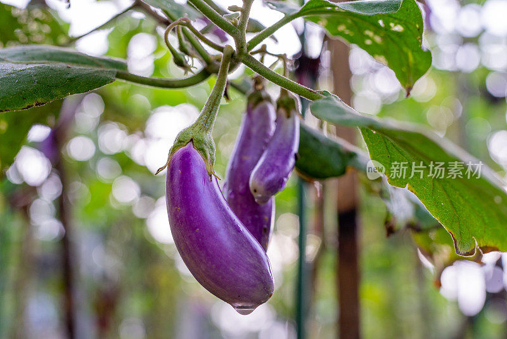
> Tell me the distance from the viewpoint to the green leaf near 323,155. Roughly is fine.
0.75 metres
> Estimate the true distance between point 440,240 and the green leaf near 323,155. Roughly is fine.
0.20 metres
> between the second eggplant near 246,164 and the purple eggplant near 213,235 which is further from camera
the second eggplant
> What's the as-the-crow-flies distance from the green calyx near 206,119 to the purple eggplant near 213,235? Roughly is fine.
0.10 metres
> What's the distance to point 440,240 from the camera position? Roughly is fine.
0.85 metres
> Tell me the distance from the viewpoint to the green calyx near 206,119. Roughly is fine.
0.54 metres
